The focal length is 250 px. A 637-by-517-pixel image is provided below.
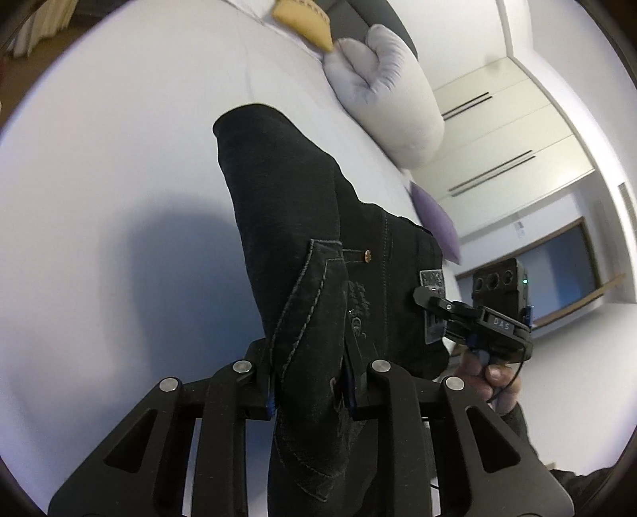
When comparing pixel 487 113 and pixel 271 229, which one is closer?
pixel 271 229

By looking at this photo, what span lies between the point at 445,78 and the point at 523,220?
1.641 metres

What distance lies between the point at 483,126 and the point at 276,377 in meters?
2.762

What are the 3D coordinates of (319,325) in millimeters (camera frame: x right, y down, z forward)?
(2, 20, 75)

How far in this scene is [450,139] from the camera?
199.6cm

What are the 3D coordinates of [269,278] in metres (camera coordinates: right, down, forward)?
(-0.014, 0.006, 0.077)

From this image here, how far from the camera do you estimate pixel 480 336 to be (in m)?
0.149

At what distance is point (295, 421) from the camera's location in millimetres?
70

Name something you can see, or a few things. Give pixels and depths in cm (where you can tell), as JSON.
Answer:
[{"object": "bed sheet", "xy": [99, 198]}, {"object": "black jeans", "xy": [290, 222], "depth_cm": 7.8}]

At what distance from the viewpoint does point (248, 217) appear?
3.16 inches

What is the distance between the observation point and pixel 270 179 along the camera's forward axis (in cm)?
8.0

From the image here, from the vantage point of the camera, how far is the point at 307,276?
0.076m

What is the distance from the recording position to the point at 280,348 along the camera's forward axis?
0.241 feet

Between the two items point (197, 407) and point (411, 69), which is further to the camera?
point (411, 69)

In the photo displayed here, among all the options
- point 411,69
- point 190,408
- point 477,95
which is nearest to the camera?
point 190,408

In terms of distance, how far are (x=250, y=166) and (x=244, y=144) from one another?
0.010m

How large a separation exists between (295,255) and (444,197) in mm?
2561

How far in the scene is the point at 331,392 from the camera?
73mm
